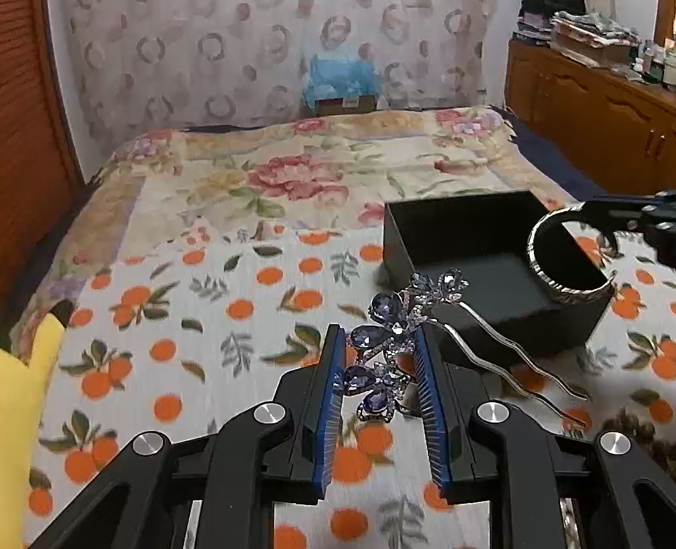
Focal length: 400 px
pixel of the black box: (487, 263)
estimated 3D distance, the spot at (110, 195) to the spot at (145, 390): 91.1 centimeters
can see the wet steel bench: NO
distance camera to the orange-print cloth at pixel (225, 315): 29.6 centimeters
depth to the spot at (645, 338): 24.8 centimeters
